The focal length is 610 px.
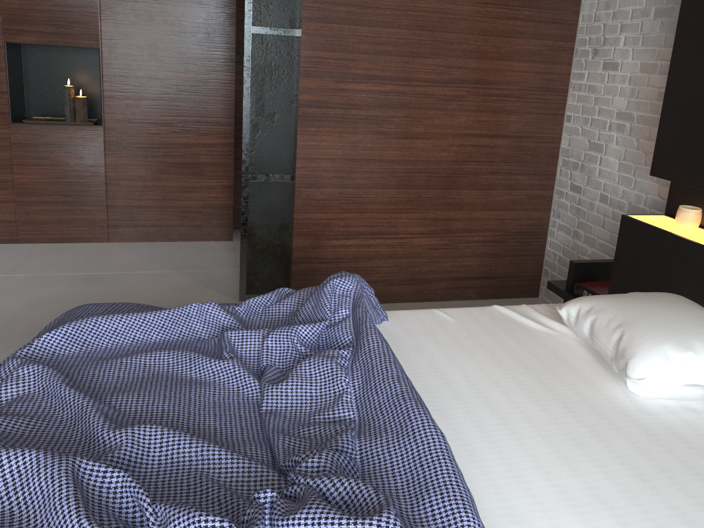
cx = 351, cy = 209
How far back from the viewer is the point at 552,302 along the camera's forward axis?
354cm

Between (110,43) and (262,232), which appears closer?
(262,232)

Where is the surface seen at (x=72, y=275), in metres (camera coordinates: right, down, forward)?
(-1.64, 0.38, 3.56)

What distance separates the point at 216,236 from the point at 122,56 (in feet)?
4.46

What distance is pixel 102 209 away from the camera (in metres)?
4.12

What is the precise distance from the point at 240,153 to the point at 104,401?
330 cm

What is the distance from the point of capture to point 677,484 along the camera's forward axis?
1.38 metres

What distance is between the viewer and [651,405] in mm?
1705

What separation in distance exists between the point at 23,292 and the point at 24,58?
5.72ft

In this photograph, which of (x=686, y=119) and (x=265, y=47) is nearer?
(x=686, y=119)

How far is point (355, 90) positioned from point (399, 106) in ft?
0.83

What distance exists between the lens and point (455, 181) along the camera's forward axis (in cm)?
335

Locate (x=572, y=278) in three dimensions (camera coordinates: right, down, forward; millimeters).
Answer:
(1061, 329, 2925)

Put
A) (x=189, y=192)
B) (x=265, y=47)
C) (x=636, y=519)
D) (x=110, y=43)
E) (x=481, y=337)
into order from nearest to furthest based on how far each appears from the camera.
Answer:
1. (x=636, y=519)
2. (x=481, y=337)
3. (x=265, y=47)
4. (x=110, y=43)
5. (x=189, y=192)

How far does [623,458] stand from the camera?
146 centimetres

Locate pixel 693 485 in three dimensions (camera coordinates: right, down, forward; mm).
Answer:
(776, 625, 1380)

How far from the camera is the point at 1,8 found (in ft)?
12.1

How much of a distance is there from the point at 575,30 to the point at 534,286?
148 cm

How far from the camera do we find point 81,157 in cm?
400

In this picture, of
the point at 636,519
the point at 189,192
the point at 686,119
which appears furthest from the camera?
the point at 189,192

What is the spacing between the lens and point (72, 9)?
3.78 meters

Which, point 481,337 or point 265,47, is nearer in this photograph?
point 481,337

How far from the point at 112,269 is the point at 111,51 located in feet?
4.57
